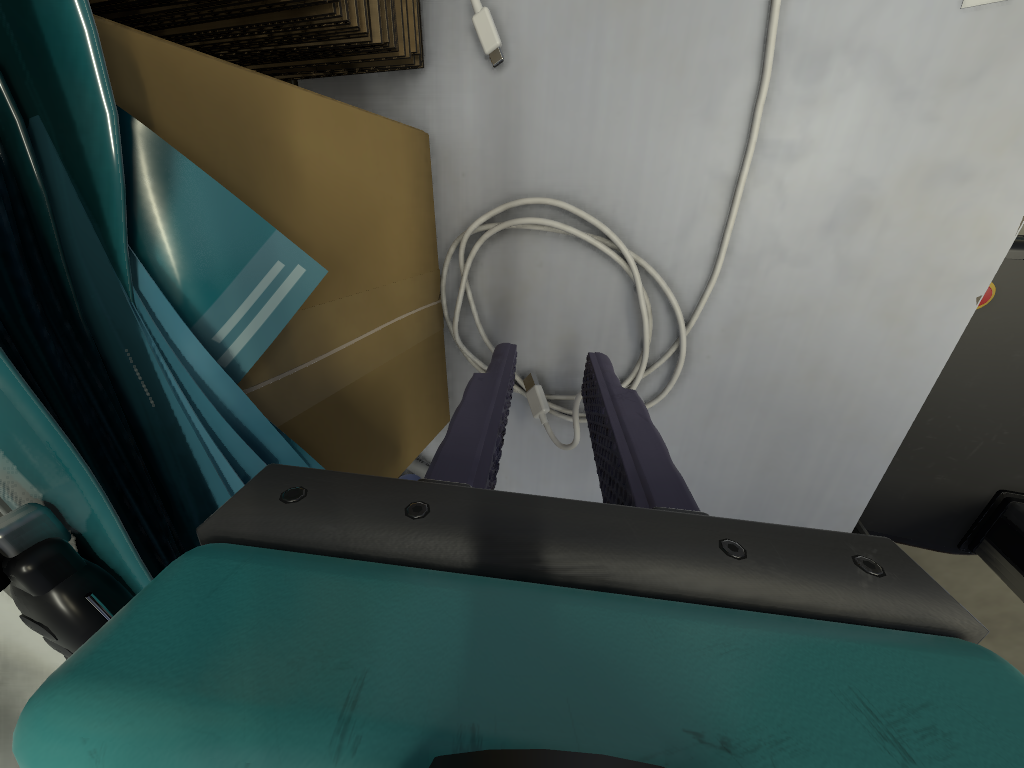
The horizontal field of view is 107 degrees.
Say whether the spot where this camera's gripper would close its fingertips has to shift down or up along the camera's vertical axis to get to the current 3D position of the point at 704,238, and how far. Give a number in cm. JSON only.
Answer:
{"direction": "up", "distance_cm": 8.3}

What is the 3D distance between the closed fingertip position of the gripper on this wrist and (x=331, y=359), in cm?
11.7

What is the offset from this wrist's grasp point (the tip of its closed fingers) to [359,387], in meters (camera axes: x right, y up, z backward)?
(-0.112, -0.011, -0.020)

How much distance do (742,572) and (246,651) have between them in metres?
0.07

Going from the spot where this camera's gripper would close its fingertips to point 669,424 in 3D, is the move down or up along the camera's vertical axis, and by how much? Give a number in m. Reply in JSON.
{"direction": "down", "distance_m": 0.040}

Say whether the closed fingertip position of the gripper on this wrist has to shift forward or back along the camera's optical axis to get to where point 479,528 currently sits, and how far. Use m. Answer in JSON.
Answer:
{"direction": "back", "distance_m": 0.138}

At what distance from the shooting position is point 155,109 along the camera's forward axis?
118 millimetres

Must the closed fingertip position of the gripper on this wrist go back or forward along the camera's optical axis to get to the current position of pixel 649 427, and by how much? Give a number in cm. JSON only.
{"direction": "back", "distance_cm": 7.7}

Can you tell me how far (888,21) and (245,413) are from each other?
33.3cm

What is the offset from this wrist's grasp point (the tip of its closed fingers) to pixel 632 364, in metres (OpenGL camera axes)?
(0.070, 0.006, -0.079)

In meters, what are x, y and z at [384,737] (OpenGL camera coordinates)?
(-0.014, -0.038, -0.041)

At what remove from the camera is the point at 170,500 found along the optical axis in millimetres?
148

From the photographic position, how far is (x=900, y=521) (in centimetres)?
72.9

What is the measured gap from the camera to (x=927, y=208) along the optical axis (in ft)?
0.67

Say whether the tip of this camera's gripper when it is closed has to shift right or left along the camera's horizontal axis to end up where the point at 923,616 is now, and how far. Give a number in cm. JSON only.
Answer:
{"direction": "right", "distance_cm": 4.4}

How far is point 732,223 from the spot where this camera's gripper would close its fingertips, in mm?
144

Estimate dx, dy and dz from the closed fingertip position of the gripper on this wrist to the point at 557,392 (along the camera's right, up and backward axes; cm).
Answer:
(1.7, -1.5, -10.8)

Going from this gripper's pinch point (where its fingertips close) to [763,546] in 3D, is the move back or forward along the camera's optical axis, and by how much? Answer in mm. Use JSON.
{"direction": "back", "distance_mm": 137}

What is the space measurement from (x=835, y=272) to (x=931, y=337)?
68 millimetres

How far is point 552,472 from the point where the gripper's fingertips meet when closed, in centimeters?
16.9
